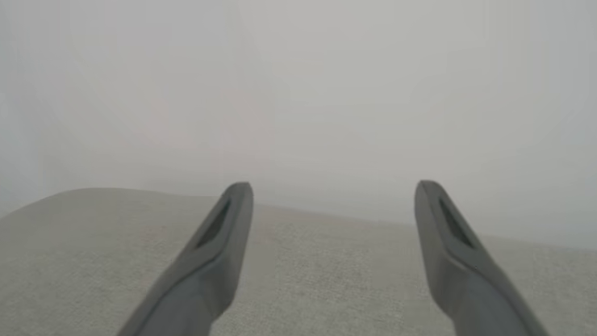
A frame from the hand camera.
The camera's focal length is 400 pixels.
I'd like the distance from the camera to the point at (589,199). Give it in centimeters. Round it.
approx. 48 centimeters
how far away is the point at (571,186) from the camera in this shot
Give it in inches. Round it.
approx. 19 inches
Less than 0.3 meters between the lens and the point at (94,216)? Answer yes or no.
no
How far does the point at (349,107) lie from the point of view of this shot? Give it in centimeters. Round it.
approx. 55 centimeters
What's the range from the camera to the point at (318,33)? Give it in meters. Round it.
approx. 0.52 meters
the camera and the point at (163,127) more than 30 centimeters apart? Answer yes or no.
yes
